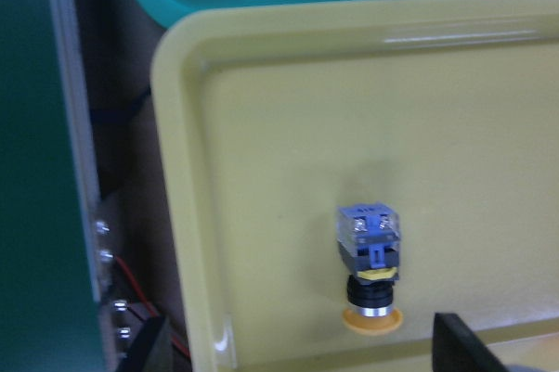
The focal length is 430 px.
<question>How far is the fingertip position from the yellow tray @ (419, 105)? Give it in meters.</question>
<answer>approximately 0.173 meters</answer>
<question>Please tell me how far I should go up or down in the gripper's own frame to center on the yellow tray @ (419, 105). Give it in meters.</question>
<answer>up 0.089 meters</answer>
